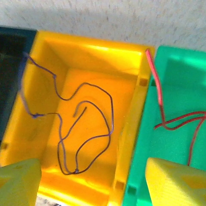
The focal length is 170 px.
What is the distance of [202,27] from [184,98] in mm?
98

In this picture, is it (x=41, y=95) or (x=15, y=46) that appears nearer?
(x=41, y=95)

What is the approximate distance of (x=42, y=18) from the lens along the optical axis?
26.8 cm

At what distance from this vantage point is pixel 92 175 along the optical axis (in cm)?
21.2

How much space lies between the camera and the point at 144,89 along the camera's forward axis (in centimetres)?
14.6

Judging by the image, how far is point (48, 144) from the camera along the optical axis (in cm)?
22.4

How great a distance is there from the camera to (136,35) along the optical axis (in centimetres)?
23.9

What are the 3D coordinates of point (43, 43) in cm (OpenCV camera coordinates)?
(-6.2, -6.2, 17.1)

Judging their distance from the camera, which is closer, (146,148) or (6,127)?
(146,148)

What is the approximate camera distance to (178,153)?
0.663ft

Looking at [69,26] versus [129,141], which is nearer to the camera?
[129,141]

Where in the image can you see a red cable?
(158, 92)

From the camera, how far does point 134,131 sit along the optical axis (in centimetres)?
14.2

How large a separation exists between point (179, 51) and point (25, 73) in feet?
0.48

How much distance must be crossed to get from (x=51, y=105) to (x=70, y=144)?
0.06m

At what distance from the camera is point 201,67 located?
0.497ft

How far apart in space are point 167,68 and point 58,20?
0.626ft

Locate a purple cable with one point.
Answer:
(112, 122)

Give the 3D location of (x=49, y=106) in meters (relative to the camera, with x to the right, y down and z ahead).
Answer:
(-0.070, 0.004, 0.214)
